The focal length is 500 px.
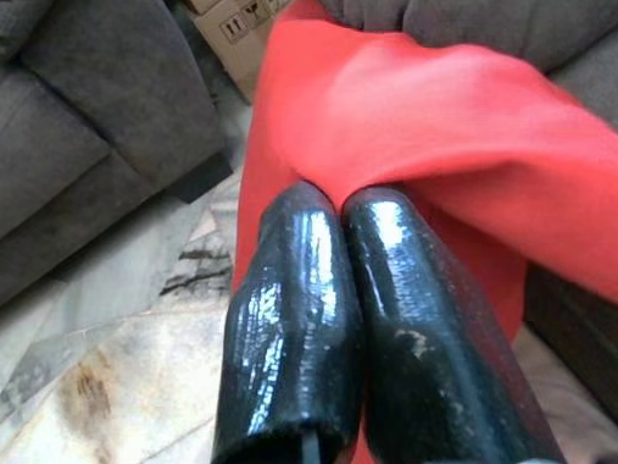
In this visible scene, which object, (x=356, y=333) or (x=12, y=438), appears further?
(x=12, y=438)

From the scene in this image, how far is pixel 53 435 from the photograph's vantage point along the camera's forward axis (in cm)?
86.2

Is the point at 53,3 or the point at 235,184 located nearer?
the point at 53,3

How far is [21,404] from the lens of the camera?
935 mm

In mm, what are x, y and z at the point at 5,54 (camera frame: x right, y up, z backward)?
(-454, 265, -703)

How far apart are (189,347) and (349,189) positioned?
807 mm

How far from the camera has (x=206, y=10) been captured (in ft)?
3.183

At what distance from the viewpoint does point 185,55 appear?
0.824 metres

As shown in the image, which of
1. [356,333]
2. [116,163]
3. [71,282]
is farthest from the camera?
[71,282]

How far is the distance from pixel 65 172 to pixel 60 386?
0.406 m

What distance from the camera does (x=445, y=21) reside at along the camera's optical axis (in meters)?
0.240

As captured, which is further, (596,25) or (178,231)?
(178,231)

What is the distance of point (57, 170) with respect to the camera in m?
0.837

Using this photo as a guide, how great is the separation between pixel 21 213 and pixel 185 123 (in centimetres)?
34.0

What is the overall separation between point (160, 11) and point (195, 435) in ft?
2.194

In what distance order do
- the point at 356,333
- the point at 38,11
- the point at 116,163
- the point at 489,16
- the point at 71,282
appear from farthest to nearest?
the point at 71,282 > the point at 116,163 > the point at 38,11 > the point at 489,16 > the point at 356,333

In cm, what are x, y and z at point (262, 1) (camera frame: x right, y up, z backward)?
(-9.7, 47.6, -99.7)

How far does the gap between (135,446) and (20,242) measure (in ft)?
1.475

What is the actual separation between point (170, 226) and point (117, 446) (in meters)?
0.430

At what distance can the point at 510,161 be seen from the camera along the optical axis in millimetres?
95

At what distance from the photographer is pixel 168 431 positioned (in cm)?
77.0

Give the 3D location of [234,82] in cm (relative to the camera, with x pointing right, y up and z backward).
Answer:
(-16.8, 33.5, -108.3)

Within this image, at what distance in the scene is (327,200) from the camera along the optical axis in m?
0.078
